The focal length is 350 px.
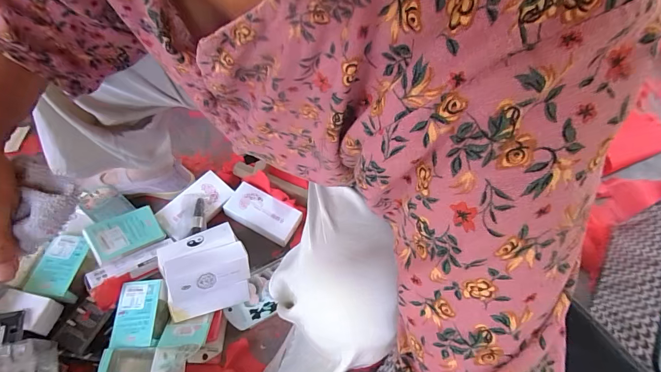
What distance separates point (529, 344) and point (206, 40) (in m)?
0.224

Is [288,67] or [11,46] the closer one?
[288,67]

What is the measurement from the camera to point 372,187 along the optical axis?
170mm

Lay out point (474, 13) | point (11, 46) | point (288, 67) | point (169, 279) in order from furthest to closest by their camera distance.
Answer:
1. point (169, 279)
2. point (11, 46)
3. point (288, 67)
4. point (474, 13)

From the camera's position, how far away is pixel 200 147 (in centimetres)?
82.8

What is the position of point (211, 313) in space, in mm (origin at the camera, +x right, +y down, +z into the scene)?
(-208, 223, 609)

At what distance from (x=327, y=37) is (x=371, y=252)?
6.01 inches

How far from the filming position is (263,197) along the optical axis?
0.738m

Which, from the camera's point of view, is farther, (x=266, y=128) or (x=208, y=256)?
(x=208, y=256)

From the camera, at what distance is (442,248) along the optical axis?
0.162m

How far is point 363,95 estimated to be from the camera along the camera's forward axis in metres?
0.174

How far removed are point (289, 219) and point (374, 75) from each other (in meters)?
0.582

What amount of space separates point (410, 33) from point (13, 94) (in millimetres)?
340

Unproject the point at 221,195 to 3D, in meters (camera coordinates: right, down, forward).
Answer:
(-0.228, 0.020, 0.732)

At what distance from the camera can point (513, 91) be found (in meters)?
0.110

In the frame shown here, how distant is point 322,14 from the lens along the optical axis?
0.154 m

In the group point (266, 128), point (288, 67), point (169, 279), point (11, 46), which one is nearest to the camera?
point (288, 67)

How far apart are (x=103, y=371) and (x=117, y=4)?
1.698 feet

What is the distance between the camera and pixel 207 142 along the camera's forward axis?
2.743 feet

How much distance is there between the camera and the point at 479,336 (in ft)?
0.555

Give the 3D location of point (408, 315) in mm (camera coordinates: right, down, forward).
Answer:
(44, 72, 196)

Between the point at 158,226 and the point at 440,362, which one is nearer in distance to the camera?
the point at 440,362
